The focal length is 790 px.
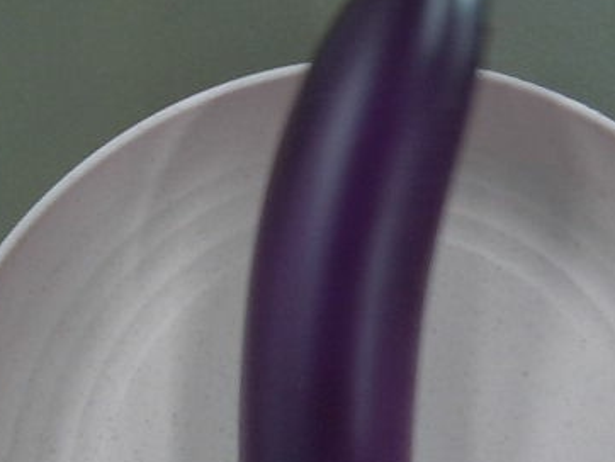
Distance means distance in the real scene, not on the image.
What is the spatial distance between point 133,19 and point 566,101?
123 mm

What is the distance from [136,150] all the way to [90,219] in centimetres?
2.1

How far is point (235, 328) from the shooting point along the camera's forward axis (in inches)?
8.53

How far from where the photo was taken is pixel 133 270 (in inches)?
8.31

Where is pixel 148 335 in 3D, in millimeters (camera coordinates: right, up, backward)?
(-43, -28, -214)

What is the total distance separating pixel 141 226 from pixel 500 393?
0.107m

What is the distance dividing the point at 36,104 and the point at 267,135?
0.070 metres

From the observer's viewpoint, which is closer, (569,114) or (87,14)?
(569,114)

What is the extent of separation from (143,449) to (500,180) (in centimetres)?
12.1

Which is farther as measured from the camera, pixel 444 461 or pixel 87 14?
pixel 87 14

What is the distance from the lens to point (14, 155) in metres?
0.228

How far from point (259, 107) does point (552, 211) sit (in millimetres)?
84

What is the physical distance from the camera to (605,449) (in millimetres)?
212

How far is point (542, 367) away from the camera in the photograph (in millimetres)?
216

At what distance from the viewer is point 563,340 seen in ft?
0.711

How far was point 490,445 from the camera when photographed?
213 millimetres

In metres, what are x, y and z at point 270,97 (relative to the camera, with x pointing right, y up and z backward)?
(-0.009, 0.034, -0.206)

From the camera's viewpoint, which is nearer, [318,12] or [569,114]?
[569,114]

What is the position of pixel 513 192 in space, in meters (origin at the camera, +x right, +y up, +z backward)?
(0.057, 0.010, -0.217)

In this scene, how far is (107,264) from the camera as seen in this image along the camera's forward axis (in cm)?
20.7

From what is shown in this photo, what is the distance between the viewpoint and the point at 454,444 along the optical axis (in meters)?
0.213
